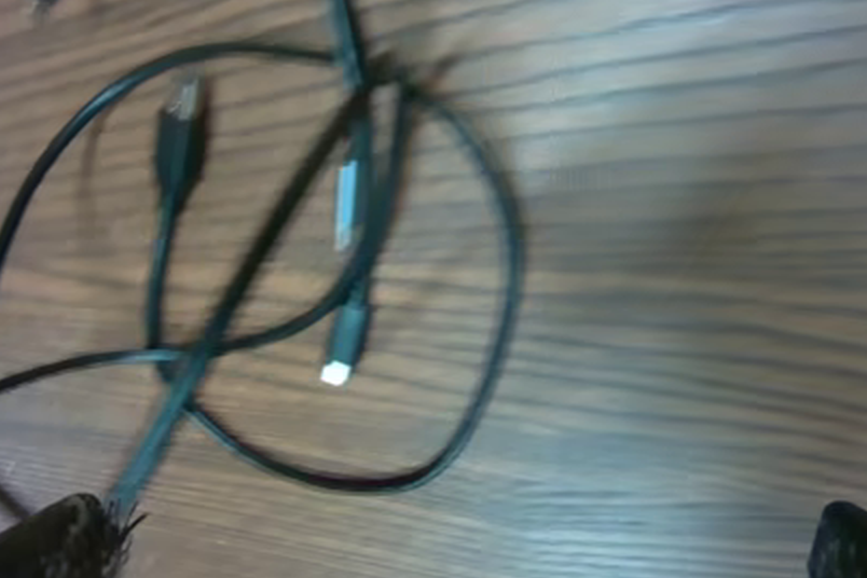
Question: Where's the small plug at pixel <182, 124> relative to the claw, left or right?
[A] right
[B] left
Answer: [B] left

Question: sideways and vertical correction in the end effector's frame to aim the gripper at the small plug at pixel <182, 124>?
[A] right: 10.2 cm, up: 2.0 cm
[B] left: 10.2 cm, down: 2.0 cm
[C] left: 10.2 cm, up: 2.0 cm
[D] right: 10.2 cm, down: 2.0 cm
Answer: [C] left: 10.2 cm, up: 2.0 cm

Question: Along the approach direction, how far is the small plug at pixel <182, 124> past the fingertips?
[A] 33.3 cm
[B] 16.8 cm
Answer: [B] 16.8 cm

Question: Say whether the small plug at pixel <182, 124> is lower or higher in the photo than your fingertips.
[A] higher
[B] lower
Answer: [A] higher

